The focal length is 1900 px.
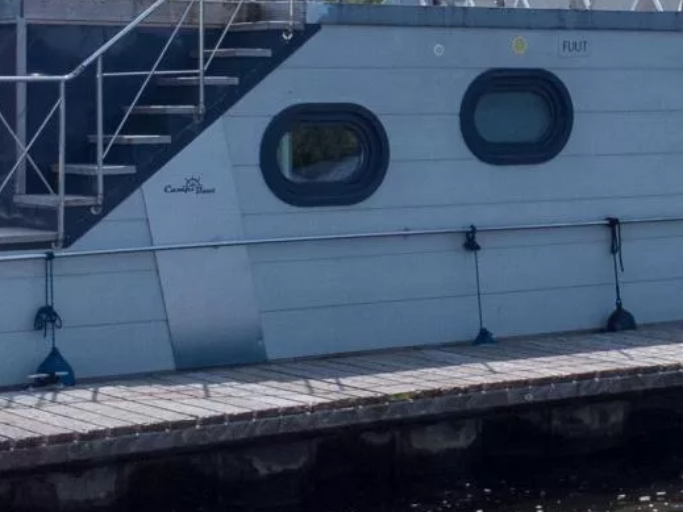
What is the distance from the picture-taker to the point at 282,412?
12.0 metres

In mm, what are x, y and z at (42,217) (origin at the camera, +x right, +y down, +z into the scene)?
(-2050, -273, 13629)

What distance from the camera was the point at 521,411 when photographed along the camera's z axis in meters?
13.6

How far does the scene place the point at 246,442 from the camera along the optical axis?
1234cm

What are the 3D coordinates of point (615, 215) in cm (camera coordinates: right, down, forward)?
(218, -32, 1511)

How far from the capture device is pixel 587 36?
14860 mm

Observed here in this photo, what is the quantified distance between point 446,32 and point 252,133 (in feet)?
5.82

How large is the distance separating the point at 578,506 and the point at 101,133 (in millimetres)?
4194

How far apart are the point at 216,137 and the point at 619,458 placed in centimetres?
380

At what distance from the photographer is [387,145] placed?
46.2 feet

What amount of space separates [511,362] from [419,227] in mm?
1329

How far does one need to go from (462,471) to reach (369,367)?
0.97m

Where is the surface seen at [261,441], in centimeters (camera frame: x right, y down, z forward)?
(-50, 118, 1248)

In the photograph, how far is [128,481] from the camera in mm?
12266

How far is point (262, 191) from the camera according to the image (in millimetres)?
13674

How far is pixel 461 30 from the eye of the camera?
566 inches

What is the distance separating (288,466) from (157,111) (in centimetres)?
288

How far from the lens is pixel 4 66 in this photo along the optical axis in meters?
14.1
